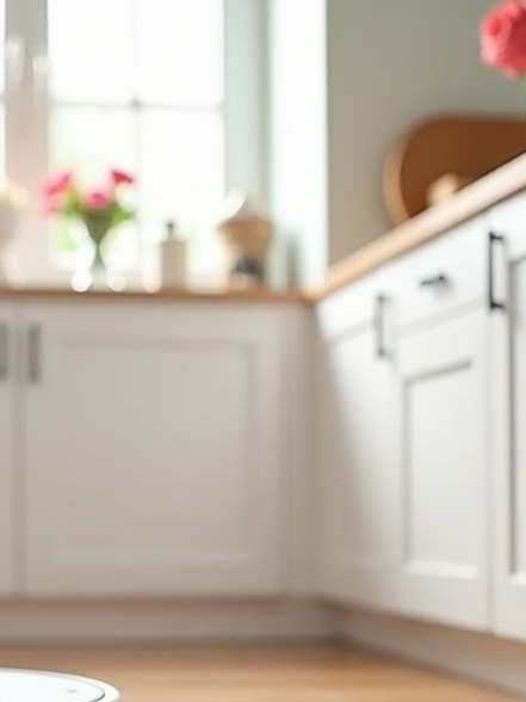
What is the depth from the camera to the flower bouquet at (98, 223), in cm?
346.5
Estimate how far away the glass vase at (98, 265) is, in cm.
356.1
